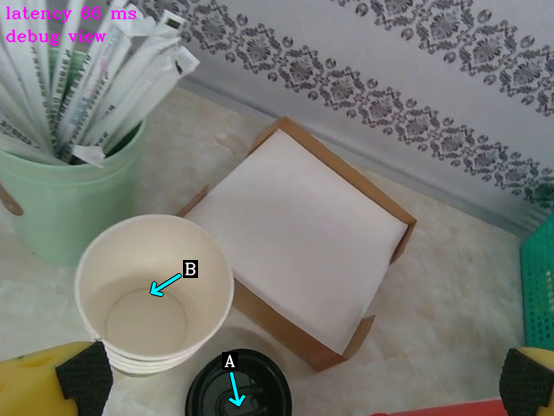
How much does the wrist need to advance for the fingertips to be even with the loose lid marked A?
0.169 metres
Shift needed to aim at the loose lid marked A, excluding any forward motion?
0.057 metres left, 0.222 metres down
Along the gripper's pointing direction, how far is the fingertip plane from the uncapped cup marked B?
0.197 metres
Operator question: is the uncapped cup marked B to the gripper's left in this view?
yes
